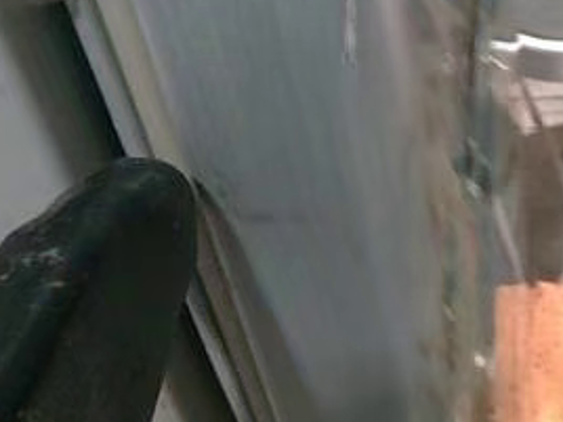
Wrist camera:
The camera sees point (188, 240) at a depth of 9 cm.
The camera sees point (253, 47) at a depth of 9 cm.
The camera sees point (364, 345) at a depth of 12 cm.
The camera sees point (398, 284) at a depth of 11 cm.
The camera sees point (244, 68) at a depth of 9 cm.
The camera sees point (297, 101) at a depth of 10 cm.
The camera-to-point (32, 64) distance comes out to 10 cm.
